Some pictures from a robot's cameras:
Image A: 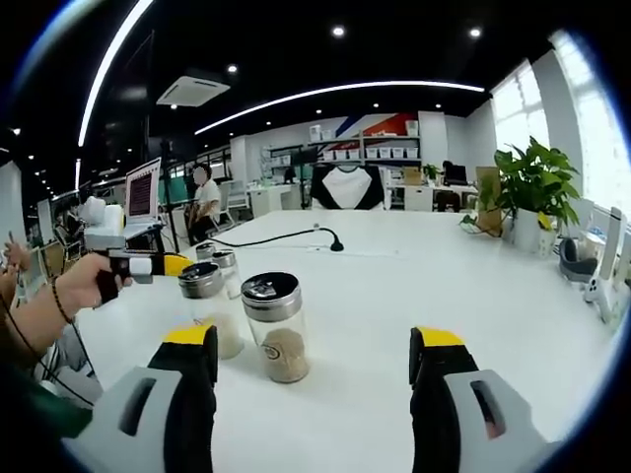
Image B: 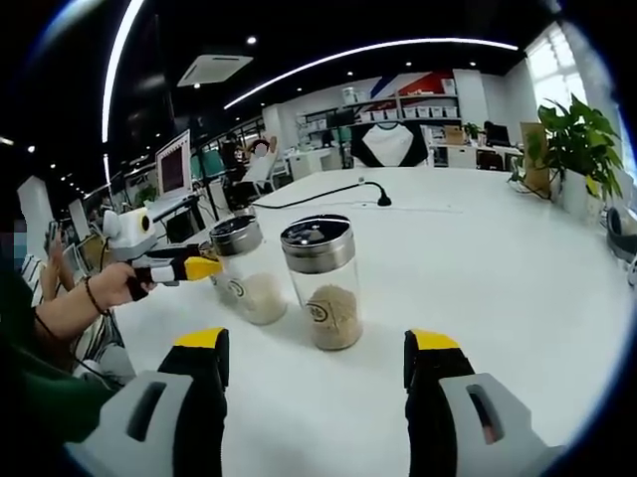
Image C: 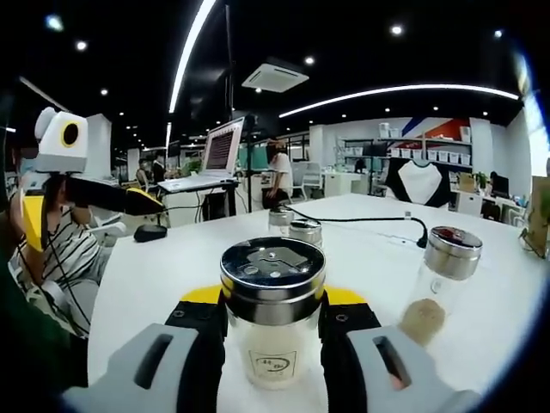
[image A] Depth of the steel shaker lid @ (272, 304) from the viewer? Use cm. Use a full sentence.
Relative to the camera, the steel shaker lid @ (272, 304) sits at a depth of 15.7 cm.
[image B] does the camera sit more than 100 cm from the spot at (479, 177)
no
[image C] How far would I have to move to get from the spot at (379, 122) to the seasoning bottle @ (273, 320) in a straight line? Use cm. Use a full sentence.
A string stretched from the spot at (379, 122) to the seasoning bottle @ (273, 320) would measure 587.2 cm.
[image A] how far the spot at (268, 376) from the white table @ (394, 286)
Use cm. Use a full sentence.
The distance from the spot at (268, 376) to the white table @ (394, 286) is 27.6 cm.
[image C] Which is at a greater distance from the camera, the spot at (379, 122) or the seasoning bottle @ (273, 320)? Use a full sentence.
Of the spot at (379, 122) and the seasoning bottle @ (273, 320), the one farther from the camera is the spot at (379, 122).
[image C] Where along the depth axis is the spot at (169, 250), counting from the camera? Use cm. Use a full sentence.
The camera's distance to the spot at (169, 250) comes out to 33.7 cm.
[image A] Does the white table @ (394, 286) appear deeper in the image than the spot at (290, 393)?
yes
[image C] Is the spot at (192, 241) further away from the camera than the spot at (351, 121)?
no
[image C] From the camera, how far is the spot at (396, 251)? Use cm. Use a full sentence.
The camera is separated from the spot at (396, 251) by 30.5 cm.
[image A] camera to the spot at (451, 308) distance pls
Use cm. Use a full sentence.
In camera coordinates, the spot at (451, 308) has a depth of 27.2 cm.
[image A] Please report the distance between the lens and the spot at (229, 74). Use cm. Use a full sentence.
From the lens, the spot at (229, 74) is about 216.2 cm away.
